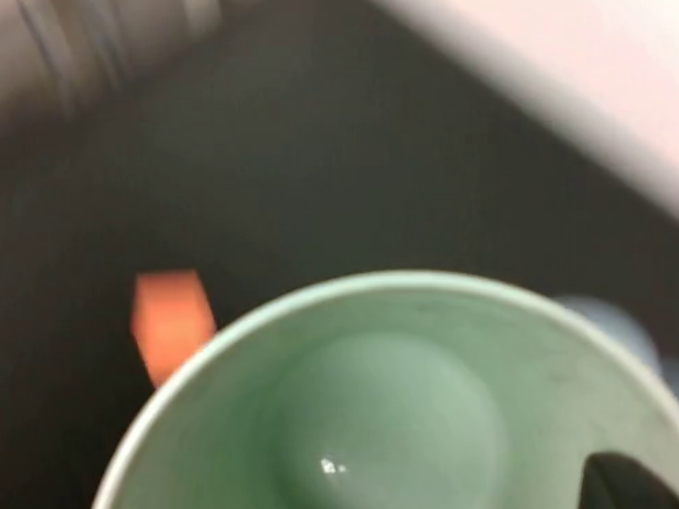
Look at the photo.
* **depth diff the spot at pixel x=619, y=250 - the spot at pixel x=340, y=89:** -11 cm.
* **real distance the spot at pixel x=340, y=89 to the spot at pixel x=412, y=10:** 12 cm.
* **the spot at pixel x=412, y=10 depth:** 73 cm.
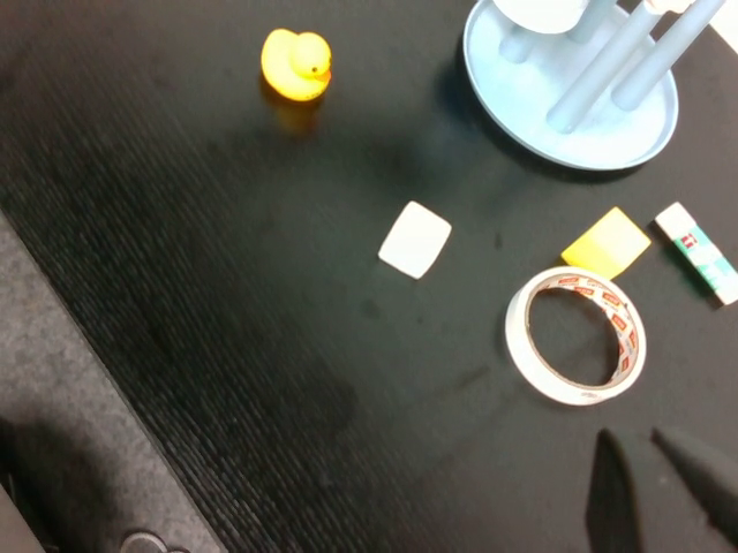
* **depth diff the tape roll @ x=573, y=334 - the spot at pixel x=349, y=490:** 8 cm.
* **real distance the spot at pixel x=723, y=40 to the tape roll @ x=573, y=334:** 36 cm.
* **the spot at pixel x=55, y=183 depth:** 44 cm.
